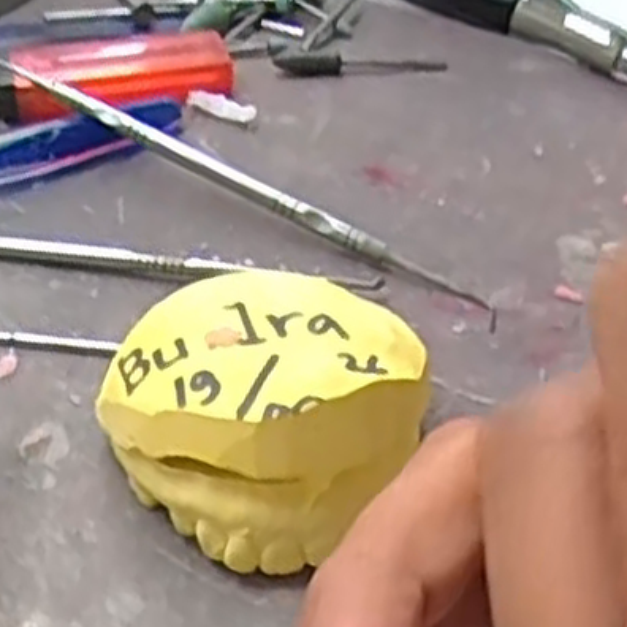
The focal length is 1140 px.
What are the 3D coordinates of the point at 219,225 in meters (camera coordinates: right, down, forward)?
(-0.024, -0.022, 0.295)

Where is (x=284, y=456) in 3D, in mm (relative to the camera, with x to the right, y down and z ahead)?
(-5, 26, 203)

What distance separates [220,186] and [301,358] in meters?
0.10

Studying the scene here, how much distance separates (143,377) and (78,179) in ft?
0.33

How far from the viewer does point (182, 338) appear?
0.22m

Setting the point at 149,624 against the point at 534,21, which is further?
the point at 534,21

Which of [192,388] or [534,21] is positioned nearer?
[192,388]

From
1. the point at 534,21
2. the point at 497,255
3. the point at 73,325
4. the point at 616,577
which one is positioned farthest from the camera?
the point at 534,21

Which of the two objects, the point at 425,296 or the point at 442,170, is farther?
the point at 442,170

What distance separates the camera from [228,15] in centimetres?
36.5

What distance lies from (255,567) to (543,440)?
9.9 centimetres

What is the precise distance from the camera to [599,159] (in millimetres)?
323

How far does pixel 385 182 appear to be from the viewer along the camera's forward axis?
31.3cm

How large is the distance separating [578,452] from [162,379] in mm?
106

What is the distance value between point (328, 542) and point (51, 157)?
0.14 metres

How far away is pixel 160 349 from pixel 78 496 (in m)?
0.04

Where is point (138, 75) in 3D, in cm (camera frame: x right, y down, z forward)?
(-5.0, -6.8, 33.0)

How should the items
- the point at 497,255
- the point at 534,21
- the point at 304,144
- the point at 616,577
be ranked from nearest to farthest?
the point at 616,577 → the point at 497,255 → the point at 304,144 → the point at 534,21

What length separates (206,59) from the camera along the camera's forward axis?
33.5cm

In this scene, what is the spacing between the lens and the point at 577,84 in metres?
0.36

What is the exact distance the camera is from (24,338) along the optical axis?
0.841 feet

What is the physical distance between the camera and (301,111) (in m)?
0.34

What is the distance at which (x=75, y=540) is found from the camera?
0.22m
